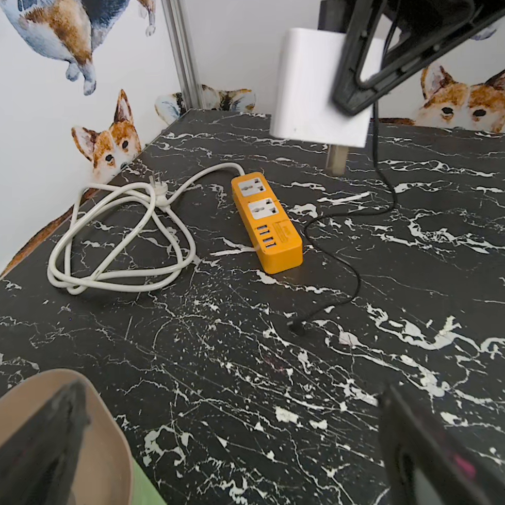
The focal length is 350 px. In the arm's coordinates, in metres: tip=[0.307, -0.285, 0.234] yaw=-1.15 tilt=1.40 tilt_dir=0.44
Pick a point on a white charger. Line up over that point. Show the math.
White charger: pixel (308, 80)
Where the gripper would land: below the picture
Gap right in the picture ~ 0.044 m
Gap up in the picture ~ 0.122 m
Picture right, in the arm's axes = (cos(yaw), sin(yaw)) = (cos(-1.15), sin(-1.15)) = (0.408, -0.913)
Picture up, in the arm's axes = (-sin(yaw), cos(yaw)) = (0.913, 0.408)
Move = gap right * picture right + gap up * picture up = 0.044 * (0.408, -0.913) + 0.122 * (0.913, 0.408) = (0.129, 0.010) m
New position = tip + move = (0.307, -0.285) + (0.129, 0.010) = (0.436, -0.275) m
Distance to move = sqrt(0.129**2 + 0.010**2) = 0.129 m
Lined up before moving (within 0.02 m)? 0.129 >= 0.02, so no
